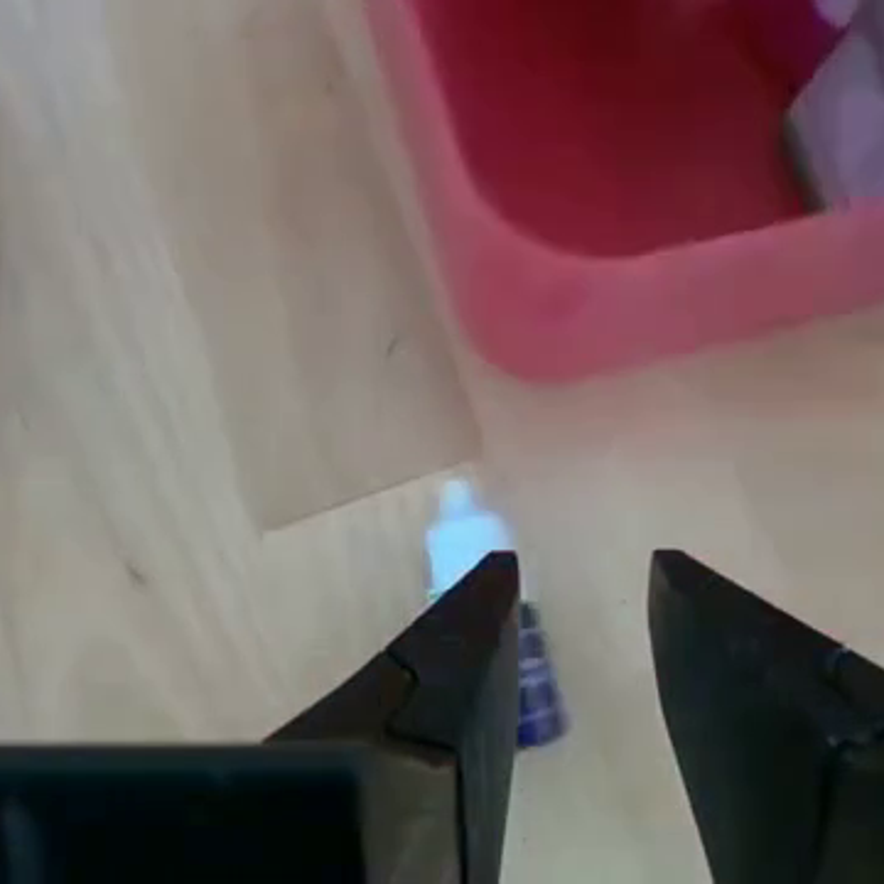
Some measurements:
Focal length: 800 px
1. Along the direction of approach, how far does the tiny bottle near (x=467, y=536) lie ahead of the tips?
4.5 centimetres
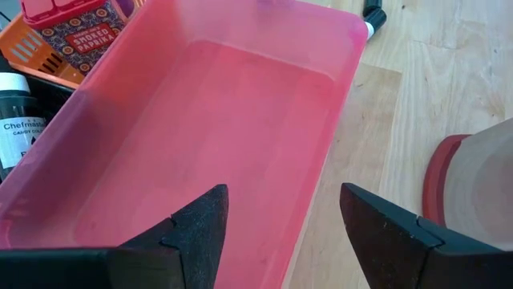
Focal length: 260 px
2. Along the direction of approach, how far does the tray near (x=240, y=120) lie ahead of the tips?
14.4 centimetres
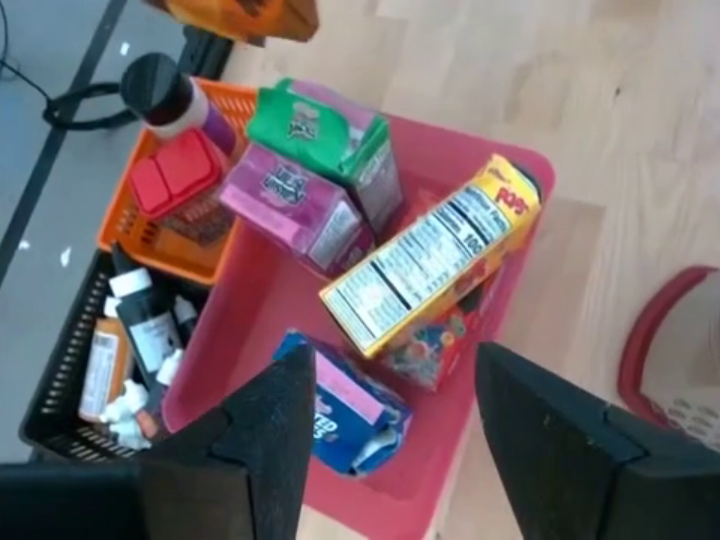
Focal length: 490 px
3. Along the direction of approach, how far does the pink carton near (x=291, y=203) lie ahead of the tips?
17.1 centimetres
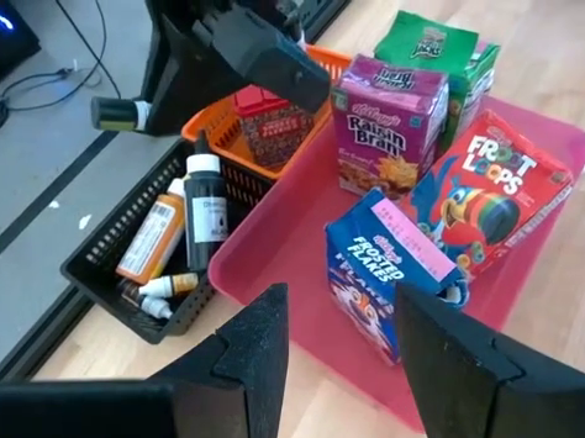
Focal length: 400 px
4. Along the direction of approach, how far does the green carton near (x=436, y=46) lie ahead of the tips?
21.1 centimetres
